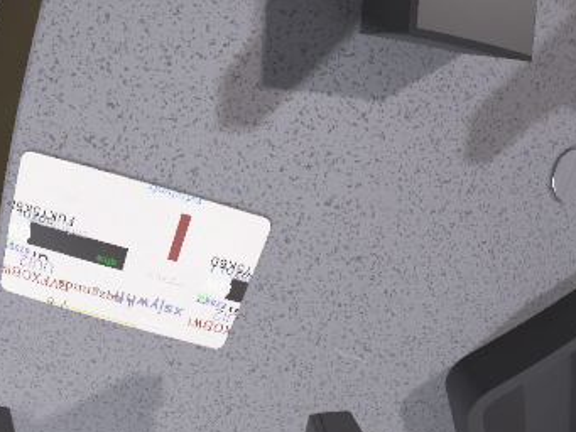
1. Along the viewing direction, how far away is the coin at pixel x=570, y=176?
180 mm
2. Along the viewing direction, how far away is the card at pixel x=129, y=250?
158 mm
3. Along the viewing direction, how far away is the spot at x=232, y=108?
149 mm
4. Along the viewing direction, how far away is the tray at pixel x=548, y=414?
227 mm
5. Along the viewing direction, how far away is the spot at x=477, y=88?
162 mm
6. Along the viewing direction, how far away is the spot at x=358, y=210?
169 mm
